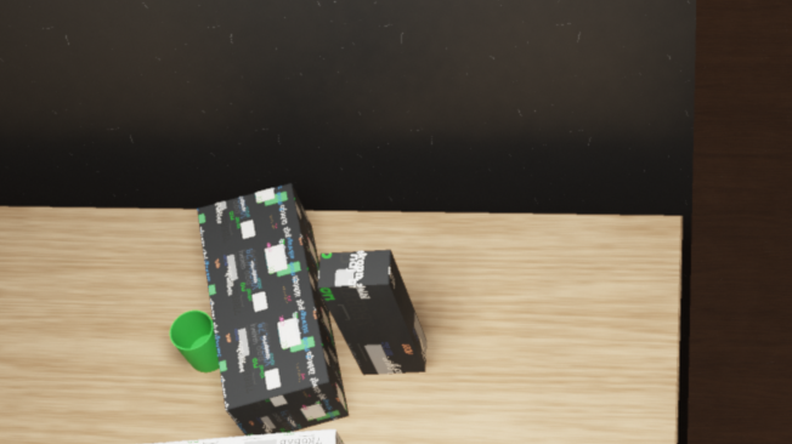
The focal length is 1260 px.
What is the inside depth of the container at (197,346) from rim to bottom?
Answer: 5.2 cm
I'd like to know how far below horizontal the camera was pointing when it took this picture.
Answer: 57°
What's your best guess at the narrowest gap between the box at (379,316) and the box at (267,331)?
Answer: 2.1 cm
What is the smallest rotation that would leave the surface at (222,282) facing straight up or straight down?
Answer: 0°
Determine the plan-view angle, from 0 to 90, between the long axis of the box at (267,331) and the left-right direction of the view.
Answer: 79°
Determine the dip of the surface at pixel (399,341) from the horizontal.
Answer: 90°
